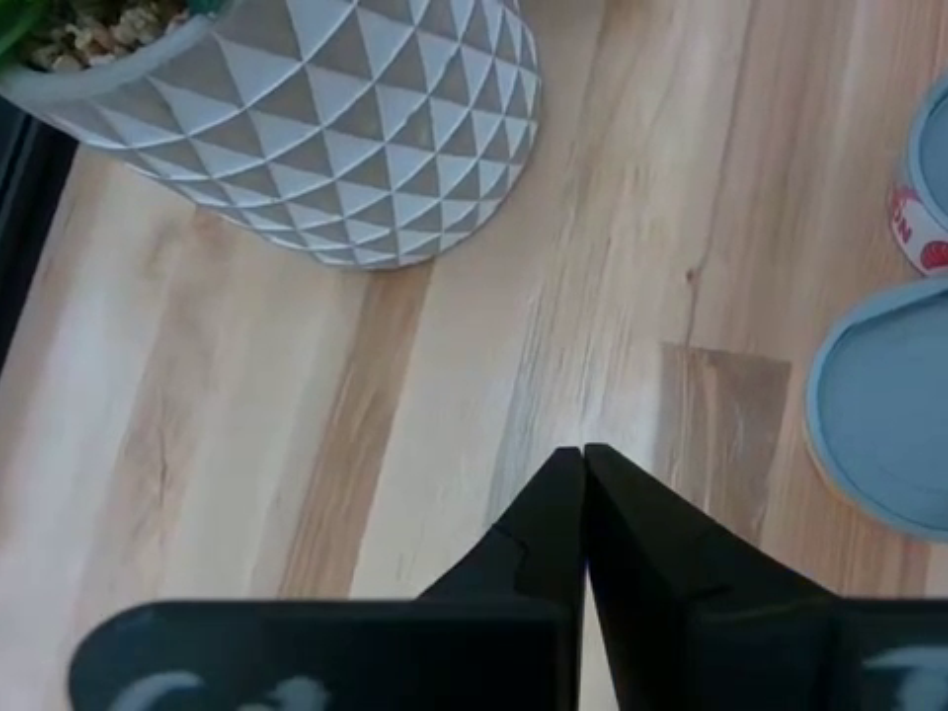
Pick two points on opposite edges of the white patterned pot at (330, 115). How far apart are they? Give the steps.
Real size ≈ 13.8 cm
Edge pixels: (74, 134), (534, 134)
Apparent size = 534 − 74 = 460 px
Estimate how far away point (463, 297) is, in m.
0.242
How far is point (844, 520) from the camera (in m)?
0.185
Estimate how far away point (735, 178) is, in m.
0.215
